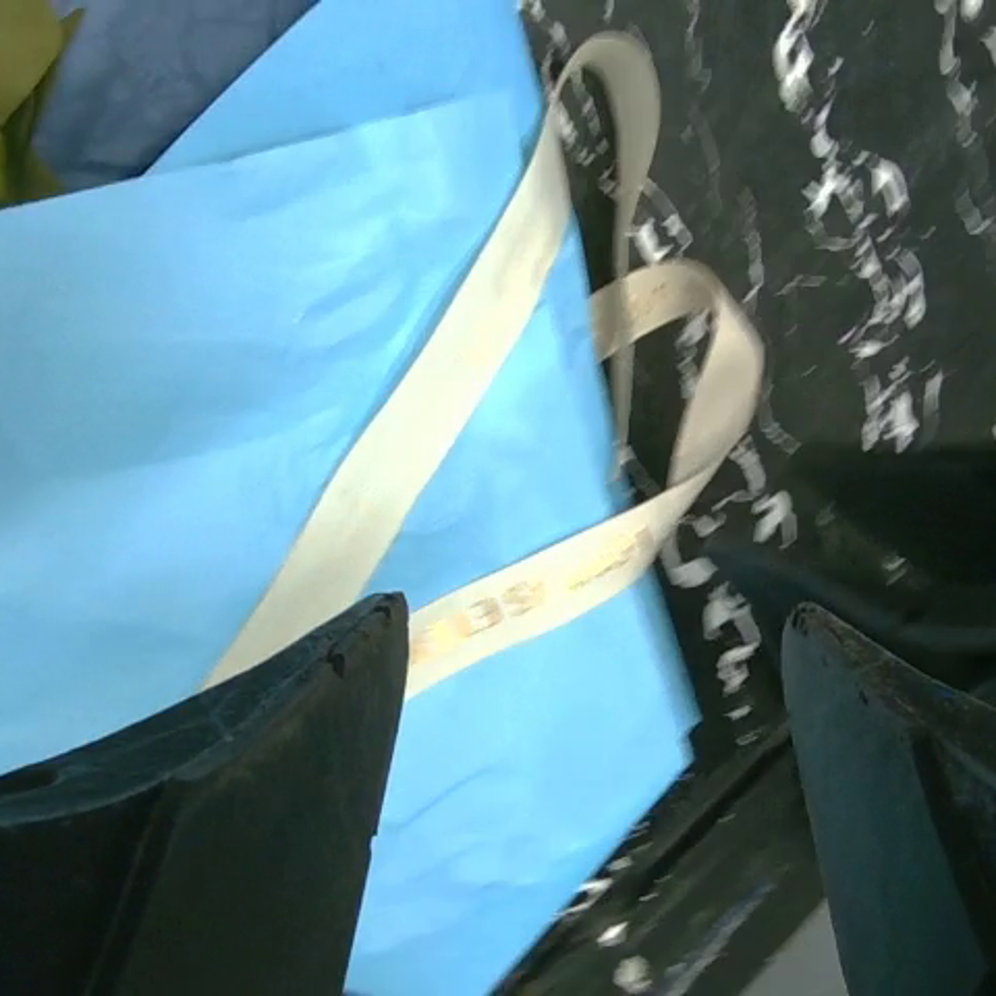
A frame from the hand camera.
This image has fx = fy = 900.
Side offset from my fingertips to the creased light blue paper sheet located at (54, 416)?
118 millimetres left

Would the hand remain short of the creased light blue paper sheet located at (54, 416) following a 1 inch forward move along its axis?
Yes

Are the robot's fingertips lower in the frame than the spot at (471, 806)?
No

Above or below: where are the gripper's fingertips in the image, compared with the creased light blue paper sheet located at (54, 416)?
Below

